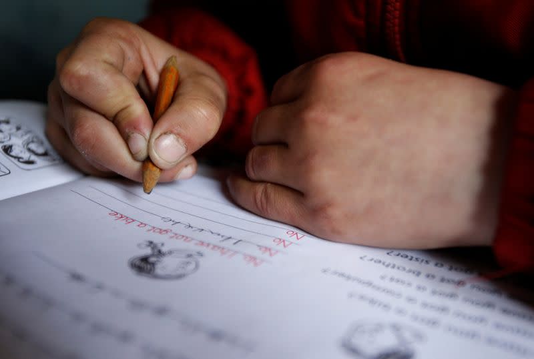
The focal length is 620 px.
What's the camera's distance to the orange wooden pencil located at (159,111) (inches)? Roughly is fine. Use a full sentence. Measured from the camera, the orange wooden pencil located at (159,111) is 9 in away.
the depth at the spot at pixel (327,172) (inches)? Roughly is fine. Use a full sentence. Measured from the camera, the spot at pixel (327,172) is 8 in away.
Measure the spot at pixel (71,213) to the spot at pixel (327,172), straight line. Use inches. Roughly is fine. Use a full sentence. The distance separating the spot at pixel (71,213) and the spot at pixel (327,172) is roughly 3 in.
Check: the spot at pixel (185,107) nearer than 10 in to camera? yes
